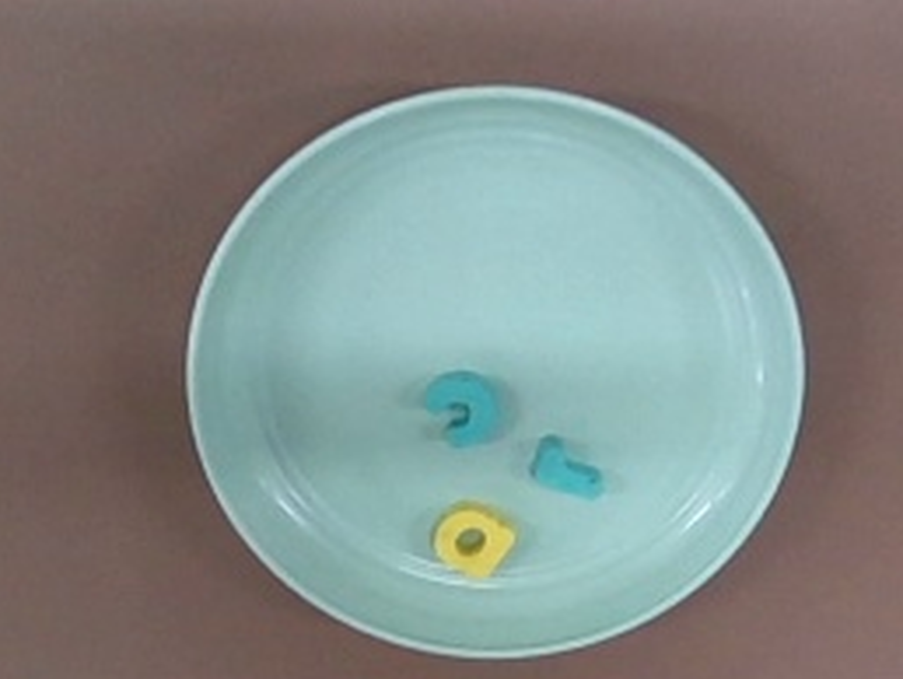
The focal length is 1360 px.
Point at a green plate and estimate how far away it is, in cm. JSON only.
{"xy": [498, 372], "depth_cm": 45.9}
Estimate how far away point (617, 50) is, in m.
0.42
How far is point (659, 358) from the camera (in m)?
0.46
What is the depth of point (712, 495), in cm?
47.2
